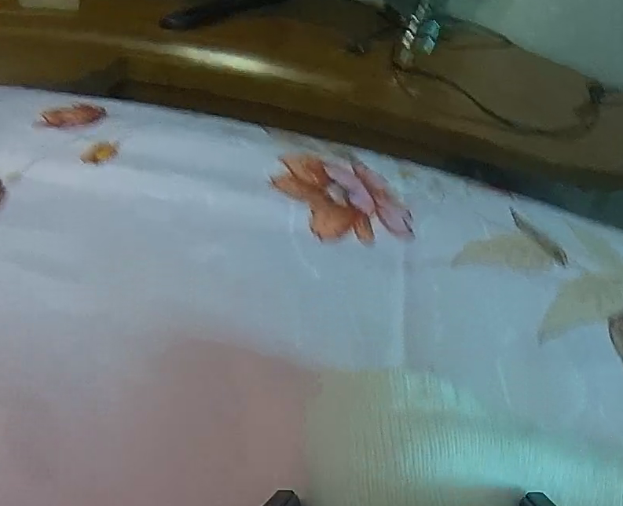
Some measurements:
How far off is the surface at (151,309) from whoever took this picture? It's 0.204 metres away.
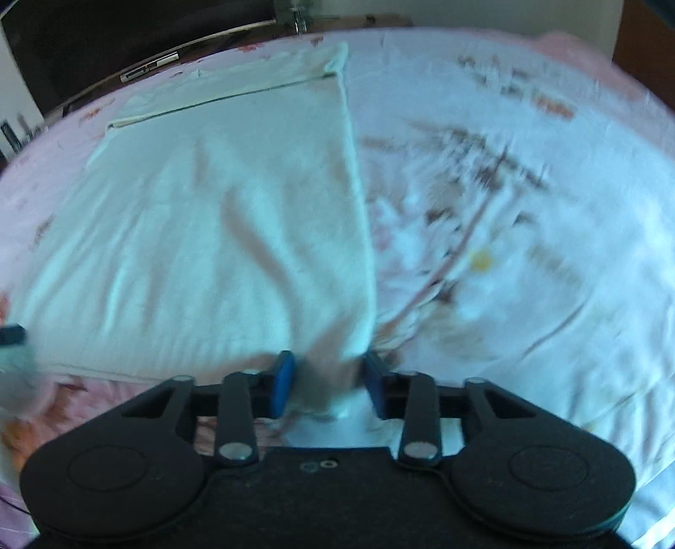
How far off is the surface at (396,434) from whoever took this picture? It's 0.138 metres away.
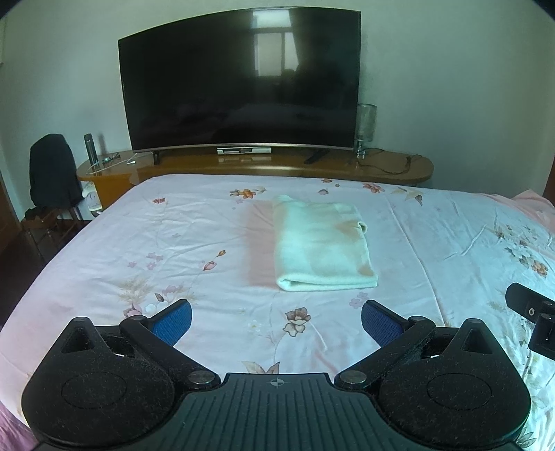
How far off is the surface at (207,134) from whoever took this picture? It's 1.199 metres away.
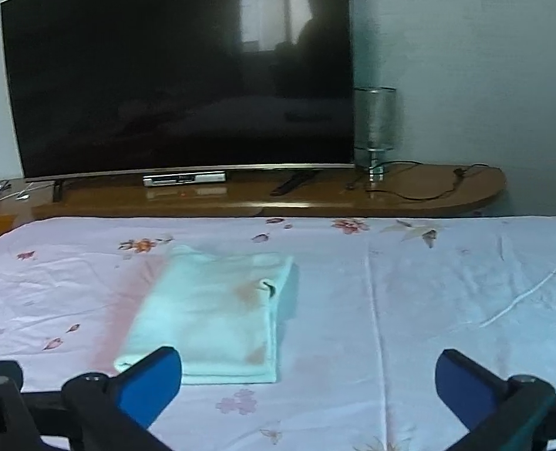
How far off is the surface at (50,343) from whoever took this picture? It's 0.524 metres away.
